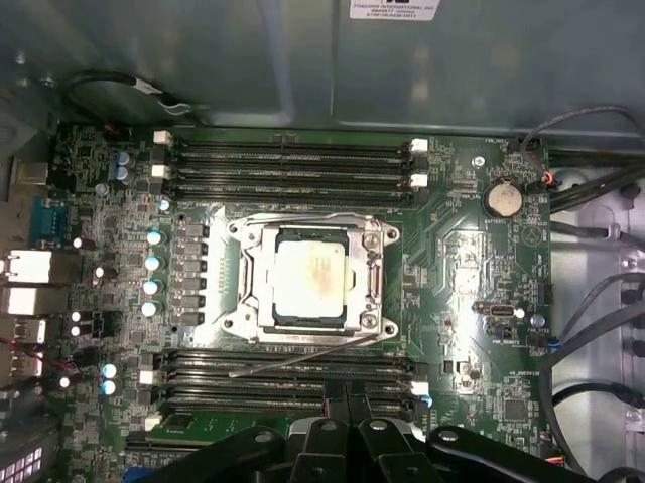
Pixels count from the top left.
Input: Do you have the thin silver metal cpu cover in sight? Write 1 for yes and 0 for no.
Output: 1
